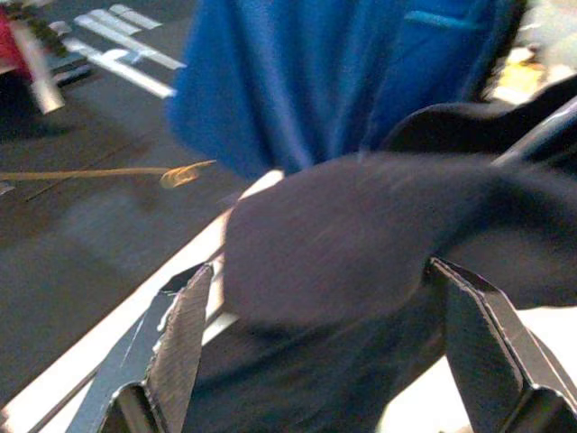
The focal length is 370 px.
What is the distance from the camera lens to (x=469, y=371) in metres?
0.083

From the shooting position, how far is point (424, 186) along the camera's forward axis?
0.343 feet

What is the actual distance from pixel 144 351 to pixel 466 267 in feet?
0.295

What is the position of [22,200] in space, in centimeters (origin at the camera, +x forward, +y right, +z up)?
(101.7, -75.2, 4.4)

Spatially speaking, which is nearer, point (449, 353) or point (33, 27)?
point (449, 353)

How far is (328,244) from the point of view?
4.15 inches

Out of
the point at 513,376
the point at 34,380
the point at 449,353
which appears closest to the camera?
the point at 513,376

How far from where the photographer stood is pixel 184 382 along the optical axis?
0.082 meters

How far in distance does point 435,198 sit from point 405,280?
0.084 feet

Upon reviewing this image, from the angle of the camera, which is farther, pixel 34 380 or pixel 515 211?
pixel 34 380

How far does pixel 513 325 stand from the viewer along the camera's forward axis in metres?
0.074

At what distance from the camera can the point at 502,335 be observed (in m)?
0.073

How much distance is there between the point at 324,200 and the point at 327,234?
0.033ft

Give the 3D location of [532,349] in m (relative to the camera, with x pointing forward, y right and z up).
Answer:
(0.069, 0.046, -0.025)

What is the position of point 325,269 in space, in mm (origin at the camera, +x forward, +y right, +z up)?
(103, 10, -15)

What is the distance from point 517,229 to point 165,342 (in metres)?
0.100

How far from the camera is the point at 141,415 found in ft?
0.220

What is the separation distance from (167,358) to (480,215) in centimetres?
9.3

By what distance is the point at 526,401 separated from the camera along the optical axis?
0.216ft

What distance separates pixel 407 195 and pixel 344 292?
0.109 feet

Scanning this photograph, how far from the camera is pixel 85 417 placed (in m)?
0.062

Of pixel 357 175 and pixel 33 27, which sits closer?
pixel 357 175

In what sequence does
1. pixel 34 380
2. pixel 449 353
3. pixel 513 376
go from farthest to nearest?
pixel 34 380
pixel 449 353
pixel 513 376
